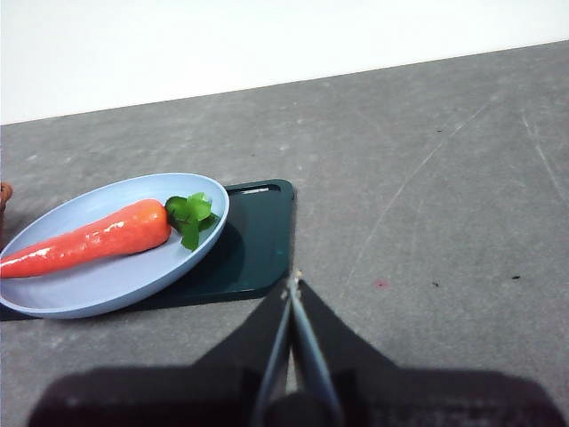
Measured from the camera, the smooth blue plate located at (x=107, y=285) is 325 mm away.
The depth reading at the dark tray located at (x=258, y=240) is 349 mm.
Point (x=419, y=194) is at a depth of 373 mm.
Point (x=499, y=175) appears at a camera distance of 375 mm.
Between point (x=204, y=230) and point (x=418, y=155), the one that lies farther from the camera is point (x=418, y=155).
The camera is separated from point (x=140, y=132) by 648 mm.
